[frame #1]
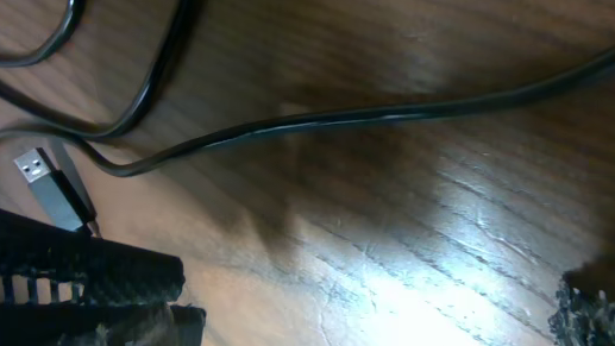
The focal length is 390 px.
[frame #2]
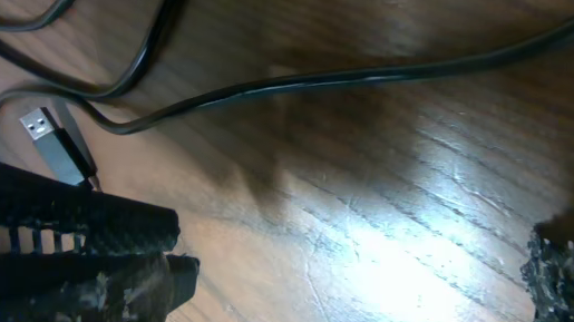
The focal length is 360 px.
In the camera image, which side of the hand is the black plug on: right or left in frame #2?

Left

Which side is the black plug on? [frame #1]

Left

